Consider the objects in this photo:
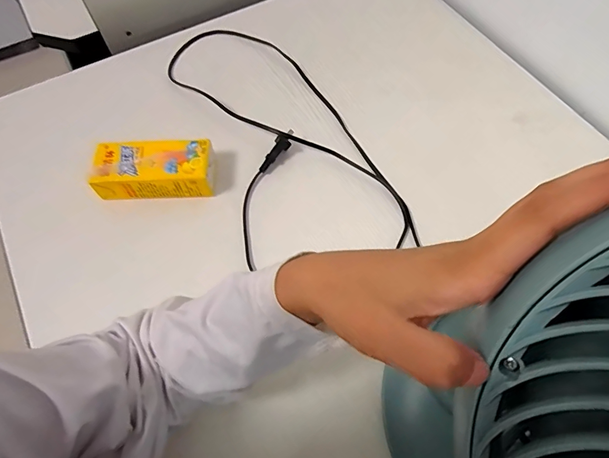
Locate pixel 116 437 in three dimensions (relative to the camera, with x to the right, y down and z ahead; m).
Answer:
(-0.129, 0.143, 0.279)

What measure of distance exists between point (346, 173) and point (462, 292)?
0.35 metres

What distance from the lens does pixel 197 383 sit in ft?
0.97

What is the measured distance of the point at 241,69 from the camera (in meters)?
0.58

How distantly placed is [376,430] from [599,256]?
0.29 m

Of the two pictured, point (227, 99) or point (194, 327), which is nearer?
point (194, 327)

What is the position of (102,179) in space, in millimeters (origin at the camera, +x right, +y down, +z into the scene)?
(-221, -54, 448)

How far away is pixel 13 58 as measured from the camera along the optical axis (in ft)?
5.25

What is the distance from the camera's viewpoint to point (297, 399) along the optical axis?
15.21 inches

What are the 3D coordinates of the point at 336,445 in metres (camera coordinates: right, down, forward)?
(0.029, 0.198, 0.374)

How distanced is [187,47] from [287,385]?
0.49 metres

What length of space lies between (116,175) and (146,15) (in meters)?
0.34

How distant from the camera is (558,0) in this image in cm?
67.3

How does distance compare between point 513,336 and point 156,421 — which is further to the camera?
point 156,421

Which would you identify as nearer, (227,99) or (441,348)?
(441,348)

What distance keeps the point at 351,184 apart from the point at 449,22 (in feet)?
0.89

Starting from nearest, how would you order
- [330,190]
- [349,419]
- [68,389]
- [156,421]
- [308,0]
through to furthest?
1. [68,389]
2. [156,421]
3. [349,419]
4. [330,190]
5. [308,0]

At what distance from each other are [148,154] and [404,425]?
0.39 metres

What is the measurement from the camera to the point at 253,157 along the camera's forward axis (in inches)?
19.38

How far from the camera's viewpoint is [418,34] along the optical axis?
1.863 feet

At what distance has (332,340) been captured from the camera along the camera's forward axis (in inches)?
10.79

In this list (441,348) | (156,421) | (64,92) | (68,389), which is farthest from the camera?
(64,92)

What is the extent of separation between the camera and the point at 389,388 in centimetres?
36.9
